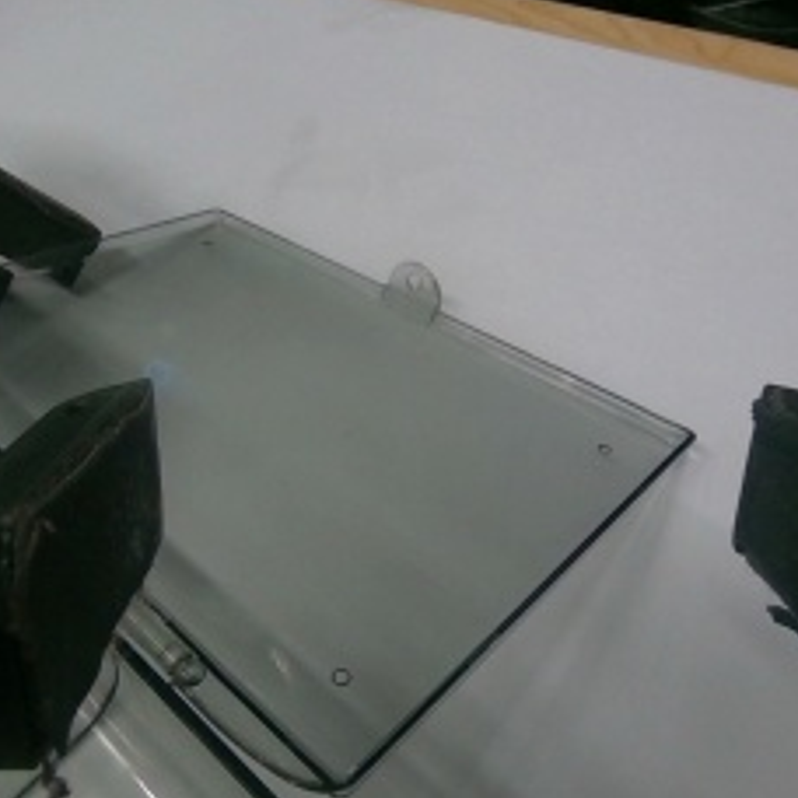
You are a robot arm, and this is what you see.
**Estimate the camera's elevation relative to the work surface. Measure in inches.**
About 6.1 inches.

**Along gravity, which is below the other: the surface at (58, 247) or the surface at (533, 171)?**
The surface at (533, 171).

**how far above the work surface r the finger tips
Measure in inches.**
About 2.6 inches.

